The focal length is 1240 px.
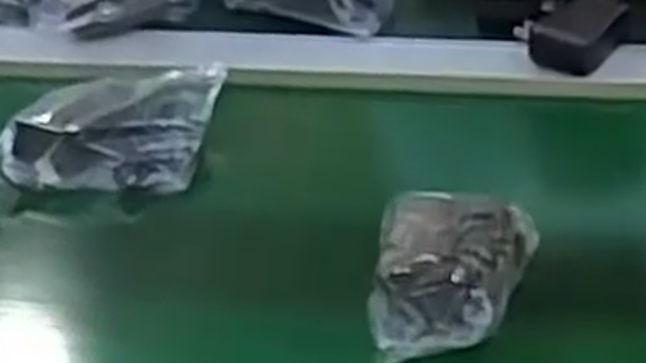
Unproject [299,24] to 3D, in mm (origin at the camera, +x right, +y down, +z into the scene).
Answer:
(-17, -112, 883)

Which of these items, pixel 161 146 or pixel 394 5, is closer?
pixel 161 146

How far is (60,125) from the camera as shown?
0.740 meters

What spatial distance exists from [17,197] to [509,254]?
0.307 m

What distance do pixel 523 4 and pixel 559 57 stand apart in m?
0.074

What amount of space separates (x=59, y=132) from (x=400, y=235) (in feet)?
0.766

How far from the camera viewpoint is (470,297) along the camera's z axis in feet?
1.859

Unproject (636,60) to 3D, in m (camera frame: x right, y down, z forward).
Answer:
(0.212, -0.082, 0.824)

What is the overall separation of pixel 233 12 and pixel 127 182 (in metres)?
0.228

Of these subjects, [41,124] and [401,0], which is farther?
[401,0]

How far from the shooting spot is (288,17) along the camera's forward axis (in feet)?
2.899

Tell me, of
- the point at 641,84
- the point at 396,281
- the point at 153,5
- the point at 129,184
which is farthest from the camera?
the point at 153,5

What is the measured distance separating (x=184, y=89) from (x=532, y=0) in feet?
0.857

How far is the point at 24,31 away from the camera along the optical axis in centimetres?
90.8

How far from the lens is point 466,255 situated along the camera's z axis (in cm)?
59.1

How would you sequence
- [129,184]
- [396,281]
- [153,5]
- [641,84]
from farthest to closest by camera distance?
1. [153,5]
2. [641,84]
3. [129,184]
4. [396,281]

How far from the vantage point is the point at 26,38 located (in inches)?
35.57

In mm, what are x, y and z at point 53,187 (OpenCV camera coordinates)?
(-158, 3, 743)

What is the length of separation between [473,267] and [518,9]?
34.5 cm

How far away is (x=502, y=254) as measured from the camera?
62.0 cm

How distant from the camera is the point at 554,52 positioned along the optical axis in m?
0.820

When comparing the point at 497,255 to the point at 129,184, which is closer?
the point at 497,255

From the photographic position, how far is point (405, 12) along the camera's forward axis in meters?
0.916
